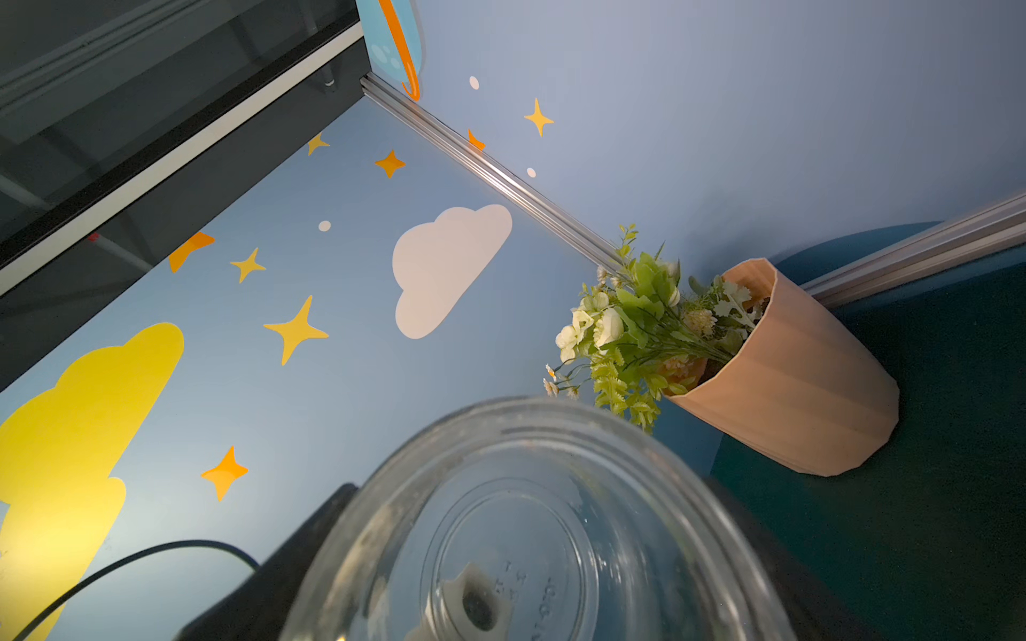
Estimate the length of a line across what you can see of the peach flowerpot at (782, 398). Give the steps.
Physical span ≈ 15.8 cm
Endpoints: (753, 448), (831, 314)
Span in the image = sqrt((831 - 753)^2 + (448 - 314)^2) = 155 px
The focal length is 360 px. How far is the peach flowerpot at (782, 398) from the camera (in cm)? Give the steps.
Depth = focal length * physical span / span in the image = 360 * 15.8 / 155 = 36.7 cm
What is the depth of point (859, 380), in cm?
35.4
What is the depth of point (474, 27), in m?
0.535
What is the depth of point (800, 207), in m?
0.450
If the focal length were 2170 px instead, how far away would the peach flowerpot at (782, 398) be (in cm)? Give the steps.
Depth = focal length * physical span / span in the image = 2170 * 15.8 / 155 = 221.2 cm
